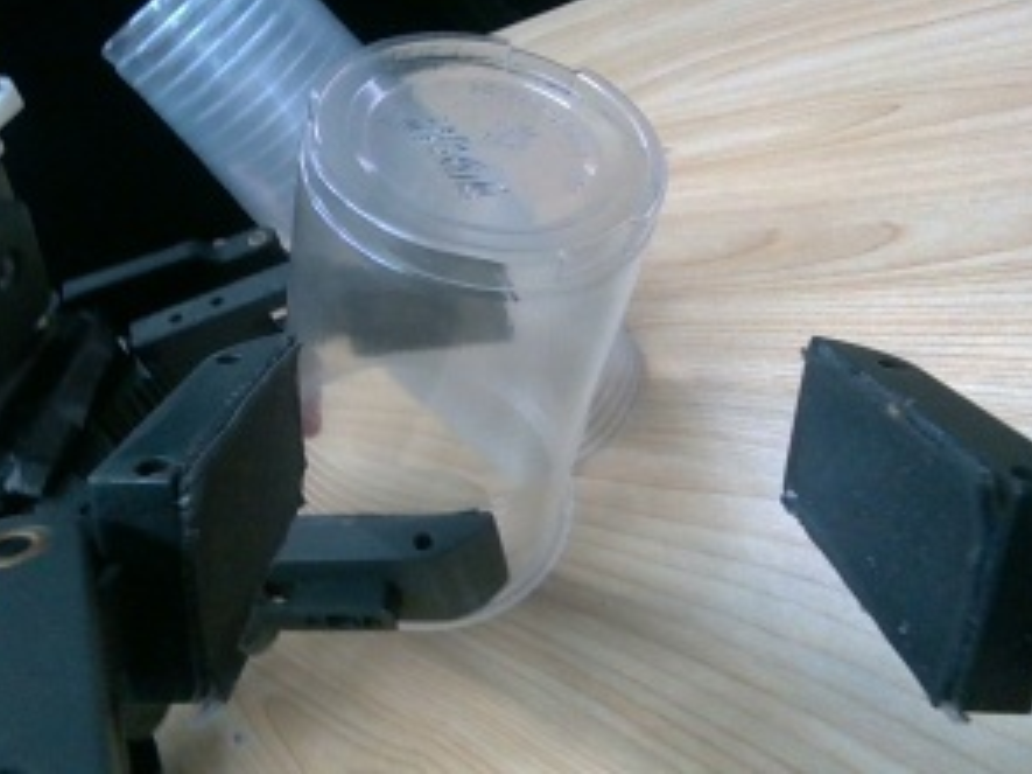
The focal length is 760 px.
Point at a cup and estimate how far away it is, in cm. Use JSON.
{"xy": [484, 176], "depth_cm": 10.4}
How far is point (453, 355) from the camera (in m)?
0.11
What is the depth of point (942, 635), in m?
0.07
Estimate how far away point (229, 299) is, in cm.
17.9
